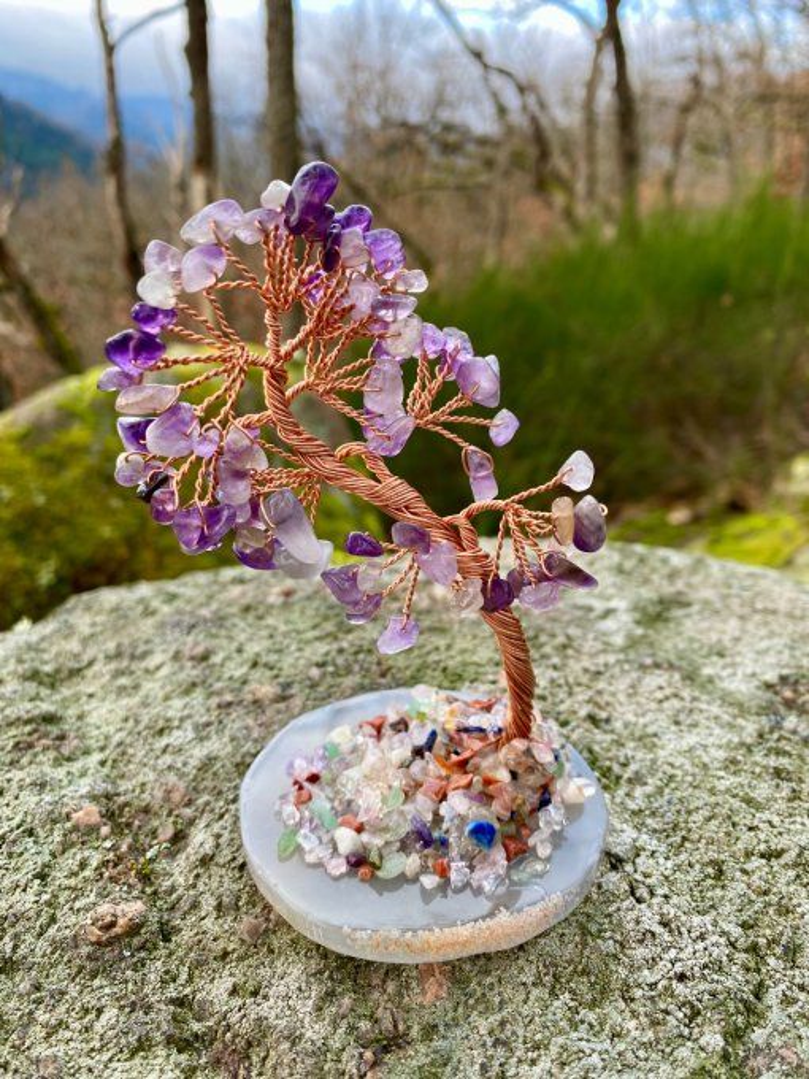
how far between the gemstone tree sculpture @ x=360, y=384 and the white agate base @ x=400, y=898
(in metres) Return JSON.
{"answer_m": 0.111}

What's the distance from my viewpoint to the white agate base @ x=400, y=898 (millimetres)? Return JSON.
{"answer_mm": 261}

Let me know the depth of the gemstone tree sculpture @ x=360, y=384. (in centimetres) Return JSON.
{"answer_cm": 24.6}

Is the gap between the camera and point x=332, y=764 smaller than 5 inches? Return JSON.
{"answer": false}

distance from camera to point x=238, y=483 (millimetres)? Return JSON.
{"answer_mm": 230}

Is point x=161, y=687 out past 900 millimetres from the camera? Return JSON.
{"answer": false}

